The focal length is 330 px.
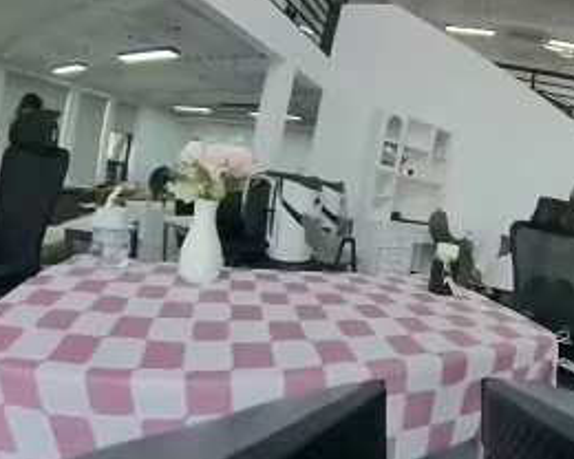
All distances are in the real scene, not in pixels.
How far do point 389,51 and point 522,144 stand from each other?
6.432 ft

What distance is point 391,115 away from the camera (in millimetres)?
3187

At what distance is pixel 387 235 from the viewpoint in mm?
3131

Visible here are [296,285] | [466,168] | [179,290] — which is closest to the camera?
[179,290]

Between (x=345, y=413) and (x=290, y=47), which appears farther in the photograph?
(x=290, y=47)

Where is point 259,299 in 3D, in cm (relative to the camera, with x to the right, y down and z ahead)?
(-6.7, 16.1, 81.1)

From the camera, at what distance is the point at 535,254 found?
4.198 ft

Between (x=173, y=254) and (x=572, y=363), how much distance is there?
11.409 feet

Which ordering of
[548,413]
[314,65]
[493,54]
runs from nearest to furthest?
1. [548,413]
2. [314,65]
3. [493,54]

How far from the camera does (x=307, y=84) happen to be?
4.21 m

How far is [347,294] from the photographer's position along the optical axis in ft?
2.93

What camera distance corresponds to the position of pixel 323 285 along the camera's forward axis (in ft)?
3.13

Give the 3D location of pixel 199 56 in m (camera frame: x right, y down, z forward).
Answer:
(-1.336, -2.342, 4.620)

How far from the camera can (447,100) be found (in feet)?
11.00

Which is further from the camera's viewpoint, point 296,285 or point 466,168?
point 466,168

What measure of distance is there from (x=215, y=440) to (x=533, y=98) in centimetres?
432.8

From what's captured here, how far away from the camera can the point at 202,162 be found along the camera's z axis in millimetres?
763

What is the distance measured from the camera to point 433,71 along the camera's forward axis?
133.18 inches

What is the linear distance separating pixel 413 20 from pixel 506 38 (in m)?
3.10

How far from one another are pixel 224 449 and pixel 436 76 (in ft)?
13.54

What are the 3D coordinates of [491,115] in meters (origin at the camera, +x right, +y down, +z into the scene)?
(2.228, -1.357, 3.172)

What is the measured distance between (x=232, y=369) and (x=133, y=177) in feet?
22.49
